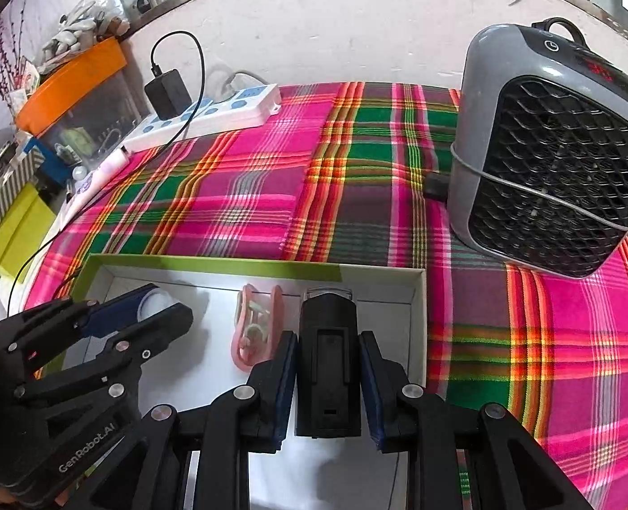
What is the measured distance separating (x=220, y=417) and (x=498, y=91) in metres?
0.147

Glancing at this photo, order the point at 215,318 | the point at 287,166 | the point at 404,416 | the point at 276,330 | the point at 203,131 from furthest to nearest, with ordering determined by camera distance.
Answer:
the point at 203,131 → the point at 287,166 → the point at 215,318 → the point at 276,330 → the point at 404,416

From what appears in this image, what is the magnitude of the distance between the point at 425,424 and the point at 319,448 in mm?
72

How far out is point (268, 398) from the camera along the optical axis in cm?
7.6

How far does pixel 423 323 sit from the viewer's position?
10.4cm

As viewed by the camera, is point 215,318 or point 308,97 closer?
point 215,318

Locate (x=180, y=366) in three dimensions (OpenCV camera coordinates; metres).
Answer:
(-0.082, 0.066, 0.143)

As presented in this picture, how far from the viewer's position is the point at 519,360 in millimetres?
109

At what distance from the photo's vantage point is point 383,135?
23.6cm

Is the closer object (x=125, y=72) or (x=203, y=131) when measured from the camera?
(x=203, y=131)

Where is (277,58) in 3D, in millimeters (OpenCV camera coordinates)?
(-61, -313, 356)

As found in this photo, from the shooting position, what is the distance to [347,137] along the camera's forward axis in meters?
0.242

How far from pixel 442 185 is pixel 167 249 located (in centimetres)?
21.6

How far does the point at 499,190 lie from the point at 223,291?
16.3 cm

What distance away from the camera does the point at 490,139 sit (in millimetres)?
91

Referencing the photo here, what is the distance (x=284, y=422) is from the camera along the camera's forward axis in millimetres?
73

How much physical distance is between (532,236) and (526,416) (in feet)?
0.310

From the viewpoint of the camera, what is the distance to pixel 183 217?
21.9 cm

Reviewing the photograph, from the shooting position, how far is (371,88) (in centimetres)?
30.5

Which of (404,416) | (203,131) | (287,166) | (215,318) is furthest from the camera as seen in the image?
(203,131)

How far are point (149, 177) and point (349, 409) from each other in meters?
0.323

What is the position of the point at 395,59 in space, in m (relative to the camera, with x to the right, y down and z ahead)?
(0.115, -0.288, 0.317)

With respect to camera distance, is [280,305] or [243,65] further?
[243,65]
